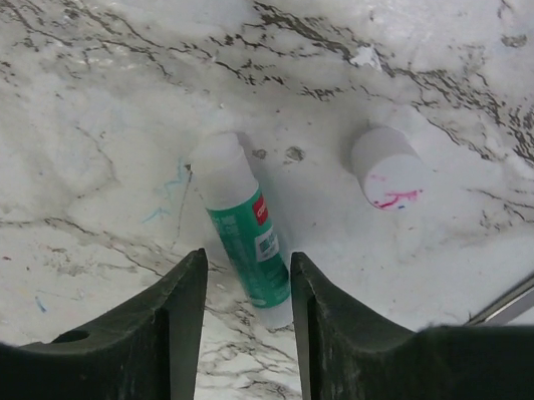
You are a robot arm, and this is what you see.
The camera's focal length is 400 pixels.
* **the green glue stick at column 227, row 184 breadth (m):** 0.02
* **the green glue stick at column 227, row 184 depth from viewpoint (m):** 0.12
